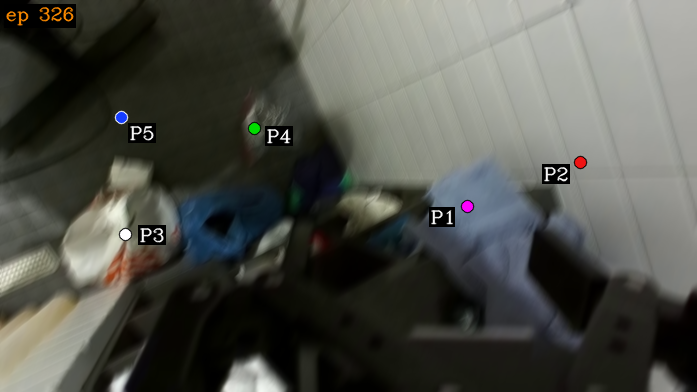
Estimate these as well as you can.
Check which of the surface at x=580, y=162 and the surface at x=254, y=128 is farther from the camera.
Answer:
the surface at x=254, y=128
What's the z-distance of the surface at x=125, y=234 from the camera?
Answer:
about 97.6 cm
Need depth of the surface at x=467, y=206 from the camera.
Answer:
about 60.4 cm
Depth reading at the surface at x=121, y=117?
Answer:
about 124.8 cm
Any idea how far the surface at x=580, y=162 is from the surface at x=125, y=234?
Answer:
about 97.6 cm
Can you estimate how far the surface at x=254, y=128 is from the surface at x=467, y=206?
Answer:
about 89.6 cm
